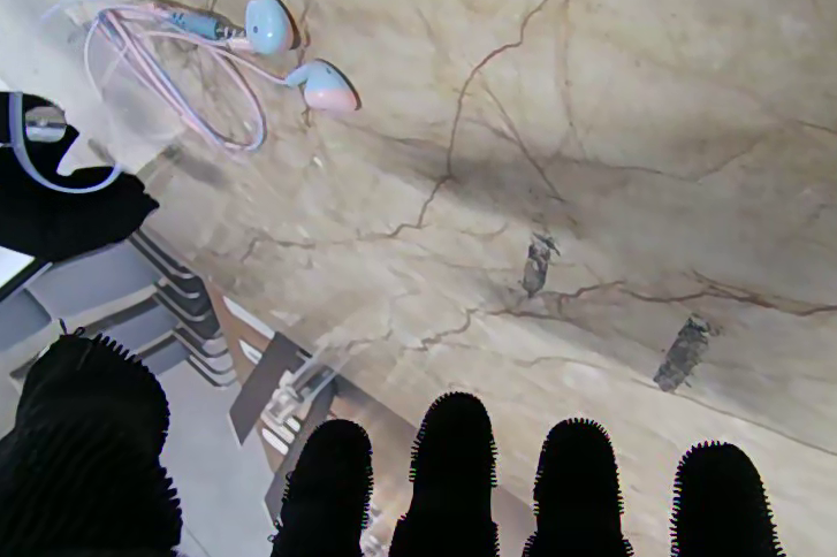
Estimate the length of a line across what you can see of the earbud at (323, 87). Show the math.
Actual size ≈ 2.1 cm
Edge pixels: (301, 66), (347, 111)
Size in the image = √((347 − 301)² + (111 − 66)²) = 64 px
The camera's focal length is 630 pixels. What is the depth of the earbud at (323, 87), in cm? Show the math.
Distance from the camera = focal length × actual size ÷ size in the image = 630 × 2.1 ÷ 64 = 20.7 cm
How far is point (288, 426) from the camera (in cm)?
69.2
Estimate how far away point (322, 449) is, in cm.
13.1
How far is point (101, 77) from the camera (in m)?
0.406
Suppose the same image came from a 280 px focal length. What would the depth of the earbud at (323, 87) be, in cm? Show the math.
Distance from the camera = focal length × actual size ÷ size in the image = 280 × 2.1 ÷ 64 = 9.2 cm
